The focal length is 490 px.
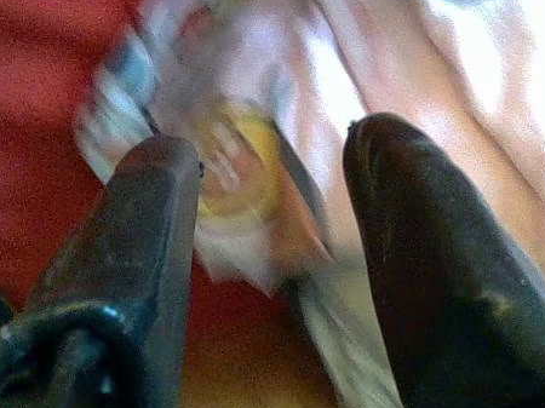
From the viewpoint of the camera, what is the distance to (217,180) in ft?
0.927

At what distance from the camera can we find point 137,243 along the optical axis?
0.198 feet

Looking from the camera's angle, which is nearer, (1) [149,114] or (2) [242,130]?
(2) [242,130]

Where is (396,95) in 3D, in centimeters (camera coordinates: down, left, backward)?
(-5.8, -6.6, -25.8)

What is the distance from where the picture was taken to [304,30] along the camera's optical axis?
0.279 m

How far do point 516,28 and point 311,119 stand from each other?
4.56 inches

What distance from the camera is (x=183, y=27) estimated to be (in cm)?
33.3

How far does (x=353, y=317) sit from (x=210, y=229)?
106mm

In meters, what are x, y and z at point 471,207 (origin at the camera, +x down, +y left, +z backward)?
(0.001, -0.027, -0.065)

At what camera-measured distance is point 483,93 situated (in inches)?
9.64

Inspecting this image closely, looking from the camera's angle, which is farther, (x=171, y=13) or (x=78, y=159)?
(x=78, y=159)

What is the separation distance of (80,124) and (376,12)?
0.767 ft

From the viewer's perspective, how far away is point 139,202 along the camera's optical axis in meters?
0.066

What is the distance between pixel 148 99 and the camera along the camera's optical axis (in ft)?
1.116

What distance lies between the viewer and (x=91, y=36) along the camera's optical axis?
0.337 m

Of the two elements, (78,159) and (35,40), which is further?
(78,159)

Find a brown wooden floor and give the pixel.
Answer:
(235,402)

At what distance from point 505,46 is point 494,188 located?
0.076 metres
